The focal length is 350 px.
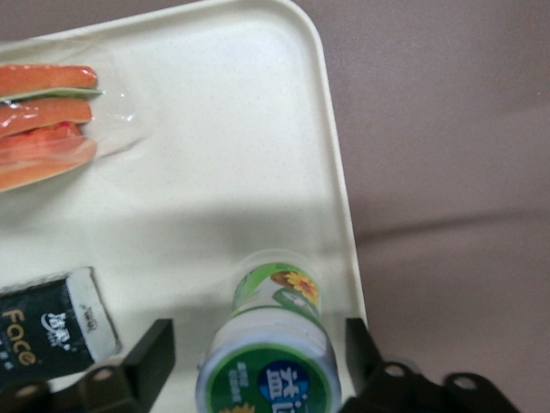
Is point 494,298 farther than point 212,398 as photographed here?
Yes

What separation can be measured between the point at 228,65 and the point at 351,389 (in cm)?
20.1

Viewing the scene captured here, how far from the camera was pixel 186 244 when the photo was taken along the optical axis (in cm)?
20.5

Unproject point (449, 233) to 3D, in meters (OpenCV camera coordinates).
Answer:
(0.101, 0.016, 0.198)

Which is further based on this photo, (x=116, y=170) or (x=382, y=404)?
(x=116, y=170)

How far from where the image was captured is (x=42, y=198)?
0.674ft

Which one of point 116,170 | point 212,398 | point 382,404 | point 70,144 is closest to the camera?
point 382,404

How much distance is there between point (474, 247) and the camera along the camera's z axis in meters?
0.199

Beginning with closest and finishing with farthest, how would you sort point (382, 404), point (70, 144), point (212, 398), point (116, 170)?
point (382, 404), point (212, 398), point (70, 144), point (116, 170)

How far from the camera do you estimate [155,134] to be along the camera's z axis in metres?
0.196

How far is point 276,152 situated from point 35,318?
0.511 ft

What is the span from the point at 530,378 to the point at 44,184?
314 mm

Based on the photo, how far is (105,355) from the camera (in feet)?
0.660

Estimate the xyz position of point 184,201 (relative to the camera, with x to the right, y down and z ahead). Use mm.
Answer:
(-51, -3, 201)

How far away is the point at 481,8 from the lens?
179mm

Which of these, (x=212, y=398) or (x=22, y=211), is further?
(x=22, y=211)

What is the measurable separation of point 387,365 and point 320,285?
0.103m

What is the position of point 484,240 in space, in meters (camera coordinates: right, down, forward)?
(0.121, 0.019, 0.198)

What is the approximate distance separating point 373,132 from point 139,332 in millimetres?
183

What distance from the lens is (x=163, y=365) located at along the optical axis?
0.426 ft

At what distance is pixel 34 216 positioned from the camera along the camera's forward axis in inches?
8.16

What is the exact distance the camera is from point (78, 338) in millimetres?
189

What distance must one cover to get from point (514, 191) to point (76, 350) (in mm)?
257
